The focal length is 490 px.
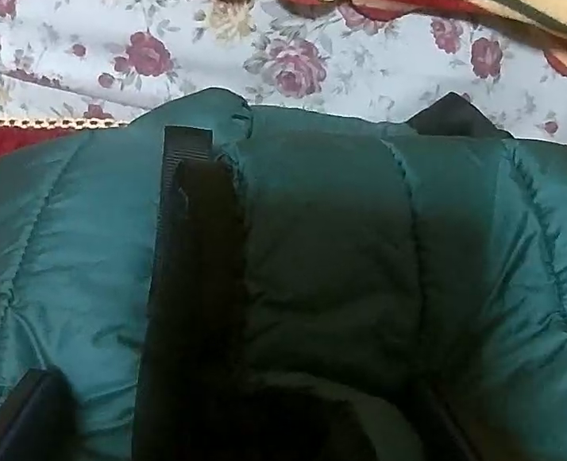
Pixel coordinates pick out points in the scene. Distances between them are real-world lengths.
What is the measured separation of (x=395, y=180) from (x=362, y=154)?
0.012 metres

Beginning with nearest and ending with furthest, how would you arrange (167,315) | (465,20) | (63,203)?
(167,315)
(63,203)
(465,20)

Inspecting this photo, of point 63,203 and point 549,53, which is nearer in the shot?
point 63,203

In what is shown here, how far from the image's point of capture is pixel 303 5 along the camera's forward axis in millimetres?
221

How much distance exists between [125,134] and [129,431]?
9.2cm

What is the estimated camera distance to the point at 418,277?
4.60 inches

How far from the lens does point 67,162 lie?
0.140 metres

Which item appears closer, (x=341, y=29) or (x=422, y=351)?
(x=422, y=351)

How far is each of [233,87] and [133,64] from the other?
55 millimetres

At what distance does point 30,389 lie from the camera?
8.8 centimetres

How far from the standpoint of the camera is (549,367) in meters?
0.105

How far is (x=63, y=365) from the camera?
0.331ft

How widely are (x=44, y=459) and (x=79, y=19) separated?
0.223 metres

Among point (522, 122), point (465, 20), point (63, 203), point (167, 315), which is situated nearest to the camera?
point (167, 315)

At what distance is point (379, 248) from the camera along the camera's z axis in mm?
116

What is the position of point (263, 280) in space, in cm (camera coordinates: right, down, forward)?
(-0.4, 1.1, 10.6)

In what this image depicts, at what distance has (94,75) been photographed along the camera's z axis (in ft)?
0.791

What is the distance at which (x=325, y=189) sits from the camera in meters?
0.122

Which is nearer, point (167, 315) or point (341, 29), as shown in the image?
point (167, 315)

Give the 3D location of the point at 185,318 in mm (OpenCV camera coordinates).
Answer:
(-19, 17, 95)

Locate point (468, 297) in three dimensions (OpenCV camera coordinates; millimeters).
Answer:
(47, 16, 118)

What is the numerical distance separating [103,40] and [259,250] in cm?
18.4

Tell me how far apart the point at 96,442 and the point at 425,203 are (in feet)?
0.328
